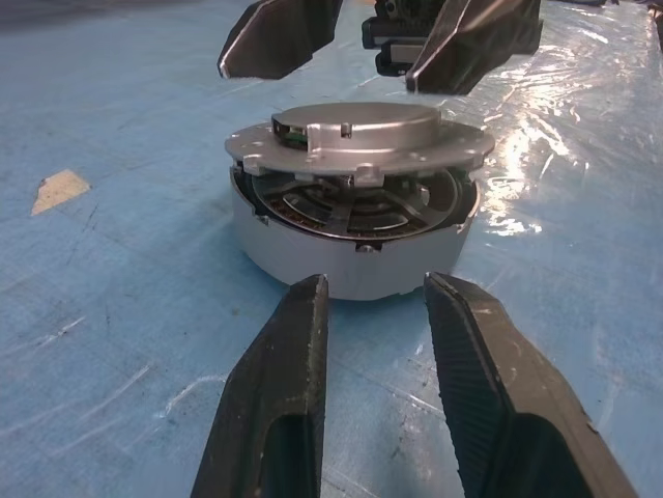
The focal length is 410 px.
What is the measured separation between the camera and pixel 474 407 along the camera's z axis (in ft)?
0.222

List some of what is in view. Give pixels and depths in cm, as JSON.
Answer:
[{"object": "motor housing", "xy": [352, 254], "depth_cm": 12.1}, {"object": "lid", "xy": [357, 140], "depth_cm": 11.6}]

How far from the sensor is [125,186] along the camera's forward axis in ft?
0.652

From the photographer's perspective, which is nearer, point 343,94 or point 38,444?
point 38,444

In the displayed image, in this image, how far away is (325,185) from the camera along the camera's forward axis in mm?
139

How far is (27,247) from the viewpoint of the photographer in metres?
0.161

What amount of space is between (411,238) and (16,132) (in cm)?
24.1

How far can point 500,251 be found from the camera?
184mm

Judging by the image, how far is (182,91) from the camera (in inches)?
11.67

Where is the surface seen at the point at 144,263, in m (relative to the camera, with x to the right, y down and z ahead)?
(-0.073, 0.004, 0.159)

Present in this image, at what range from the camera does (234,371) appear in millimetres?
67

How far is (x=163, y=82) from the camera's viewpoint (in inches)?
12.14

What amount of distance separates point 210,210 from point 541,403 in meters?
0.161

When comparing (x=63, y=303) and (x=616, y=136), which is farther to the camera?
(x=616, y=136)

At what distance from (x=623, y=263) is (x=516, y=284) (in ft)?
0.197

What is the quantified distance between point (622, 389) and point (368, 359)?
0.274ft

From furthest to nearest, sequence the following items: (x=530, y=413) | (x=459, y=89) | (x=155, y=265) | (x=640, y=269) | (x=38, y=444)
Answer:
(x=640, y=269)
(x=155, y=265)
(x=459, y=89)
(x=38, y=444)
(x=530, y=413)

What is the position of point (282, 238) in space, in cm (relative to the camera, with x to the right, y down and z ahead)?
(-1.5, -0.5, 12.8)
